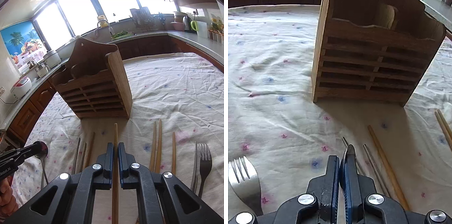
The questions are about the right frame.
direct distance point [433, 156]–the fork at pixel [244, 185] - 22.7 centimeters
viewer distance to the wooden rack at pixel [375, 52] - 21.6 centimeters
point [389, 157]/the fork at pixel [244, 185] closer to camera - The fork at pixel [244, 185]
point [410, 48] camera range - 21.8 centimeters
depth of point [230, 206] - 15.0 centimeters
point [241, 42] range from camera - 32.1 centimeters
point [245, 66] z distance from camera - 27.9 centimeters
